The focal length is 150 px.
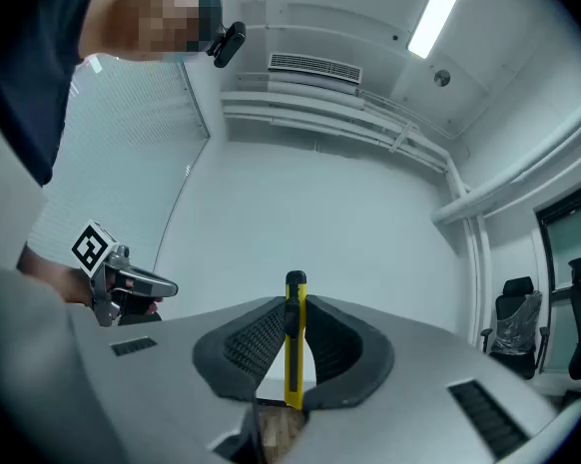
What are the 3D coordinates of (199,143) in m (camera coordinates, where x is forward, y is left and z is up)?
(1.288, 0.961, 0.902)

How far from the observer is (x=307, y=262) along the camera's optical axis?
53.21 inches

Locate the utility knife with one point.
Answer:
(294,353)

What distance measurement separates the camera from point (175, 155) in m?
1.017

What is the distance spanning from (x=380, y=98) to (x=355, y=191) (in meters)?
1.280

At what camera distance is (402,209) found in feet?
5.258

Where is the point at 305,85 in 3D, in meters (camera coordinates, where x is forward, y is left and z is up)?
(1.166, -0.141, 1.532)

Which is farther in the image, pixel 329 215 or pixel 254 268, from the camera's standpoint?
pixel 329 215

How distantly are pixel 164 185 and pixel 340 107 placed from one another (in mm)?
1836

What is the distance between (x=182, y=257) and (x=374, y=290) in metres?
1.847

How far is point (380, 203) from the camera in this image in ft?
5.256

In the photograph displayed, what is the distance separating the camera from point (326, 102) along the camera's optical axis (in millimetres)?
1229

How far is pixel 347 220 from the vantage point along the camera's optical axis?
1505 millimetres

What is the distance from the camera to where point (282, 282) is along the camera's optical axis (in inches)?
50.34

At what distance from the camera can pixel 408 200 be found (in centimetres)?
165.7

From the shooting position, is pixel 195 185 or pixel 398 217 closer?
pixel 195 185

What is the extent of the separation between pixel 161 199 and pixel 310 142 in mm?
1831

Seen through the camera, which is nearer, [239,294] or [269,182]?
[239,294]
